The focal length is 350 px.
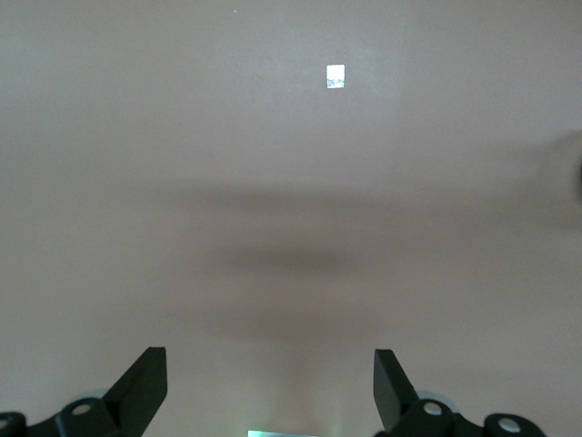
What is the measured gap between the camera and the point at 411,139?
510 mm

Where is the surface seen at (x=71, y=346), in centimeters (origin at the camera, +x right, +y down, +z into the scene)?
(-39.9, 22.2, 62.7)

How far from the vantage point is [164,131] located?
0.52 metres

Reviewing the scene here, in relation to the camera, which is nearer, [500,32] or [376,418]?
[500,32]

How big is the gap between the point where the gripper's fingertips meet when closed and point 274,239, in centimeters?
39.7

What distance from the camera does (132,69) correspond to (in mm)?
495

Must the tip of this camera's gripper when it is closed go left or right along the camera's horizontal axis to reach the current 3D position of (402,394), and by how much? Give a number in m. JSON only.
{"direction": "right", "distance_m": 0.046}

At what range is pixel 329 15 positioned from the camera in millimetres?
468

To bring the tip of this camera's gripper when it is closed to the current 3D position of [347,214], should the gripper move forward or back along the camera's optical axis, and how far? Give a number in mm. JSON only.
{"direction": "forward", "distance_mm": 380}

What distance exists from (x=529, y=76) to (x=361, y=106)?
0.764ft

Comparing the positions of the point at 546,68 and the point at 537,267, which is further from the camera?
the point at 537,267

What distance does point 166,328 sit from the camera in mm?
610

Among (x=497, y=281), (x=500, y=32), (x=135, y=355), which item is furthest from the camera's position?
(x=135, y=355)

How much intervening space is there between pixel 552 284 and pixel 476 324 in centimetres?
13.4

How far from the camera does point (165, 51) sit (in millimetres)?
487

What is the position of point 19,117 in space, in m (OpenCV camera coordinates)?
(-0.407, -0.155, 0.518)

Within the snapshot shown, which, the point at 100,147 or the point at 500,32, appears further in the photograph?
the point at 100,147

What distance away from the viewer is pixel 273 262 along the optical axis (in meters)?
0.57

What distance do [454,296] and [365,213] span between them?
0.679 ft

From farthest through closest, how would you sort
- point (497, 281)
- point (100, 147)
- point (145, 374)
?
point (497, 281), point (100, 147), point (145, 374)

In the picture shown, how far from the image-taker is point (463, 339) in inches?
23.46

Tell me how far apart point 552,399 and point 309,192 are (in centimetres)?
57.3

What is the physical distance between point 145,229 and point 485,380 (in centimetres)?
63.5

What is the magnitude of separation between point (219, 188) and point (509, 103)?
0.43 m

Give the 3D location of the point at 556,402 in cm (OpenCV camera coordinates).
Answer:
(47.0, 32.2, 62.6)

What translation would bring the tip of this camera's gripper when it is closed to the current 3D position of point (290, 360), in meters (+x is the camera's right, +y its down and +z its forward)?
(0.005, 0.182, 0.455)

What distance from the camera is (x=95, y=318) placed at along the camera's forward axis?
2.000ft
